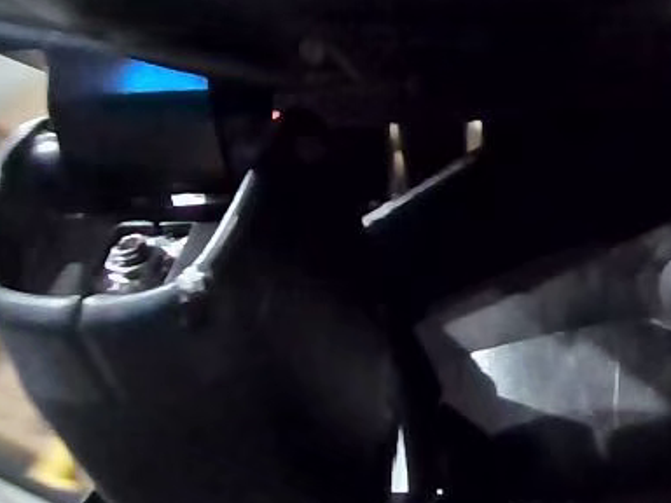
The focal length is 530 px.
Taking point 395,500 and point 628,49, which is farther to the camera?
point 395,500

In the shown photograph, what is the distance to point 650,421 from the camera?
74 millimetres

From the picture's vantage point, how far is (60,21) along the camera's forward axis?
0.065 m

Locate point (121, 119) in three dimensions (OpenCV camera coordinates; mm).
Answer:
(-27, -17, 72)

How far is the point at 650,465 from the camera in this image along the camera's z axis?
2.86 inches

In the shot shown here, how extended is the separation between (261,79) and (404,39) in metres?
0.019

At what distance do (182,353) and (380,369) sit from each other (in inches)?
1.44

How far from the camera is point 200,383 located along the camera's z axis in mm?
67

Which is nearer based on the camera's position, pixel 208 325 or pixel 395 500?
pixel 208 325

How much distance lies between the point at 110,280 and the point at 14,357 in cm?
1.3

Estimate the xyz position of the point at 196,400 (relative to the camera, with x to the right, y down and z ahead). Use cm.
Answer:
(-1.6, 1.8, 6.9)

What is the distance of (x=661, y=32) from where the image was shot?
2.18 inches

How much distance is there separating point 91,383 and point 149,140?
30 mm

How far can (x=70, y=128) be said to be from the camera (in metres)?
0.074

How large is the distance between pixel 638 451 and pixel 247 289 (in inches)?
2.37

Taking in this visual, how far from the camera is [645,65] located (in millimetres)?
60

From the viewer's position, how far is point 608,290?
8.1 cm

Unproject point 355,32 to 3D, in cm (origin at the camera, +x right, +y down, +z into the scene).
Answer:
(0.2, -2.5, 5.9)

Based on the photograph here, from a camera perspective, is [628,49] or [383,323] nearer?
[628,49]

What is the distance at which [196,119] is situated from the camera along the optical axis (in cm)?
7.0

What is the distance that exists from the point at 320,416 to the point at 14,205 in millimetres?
48
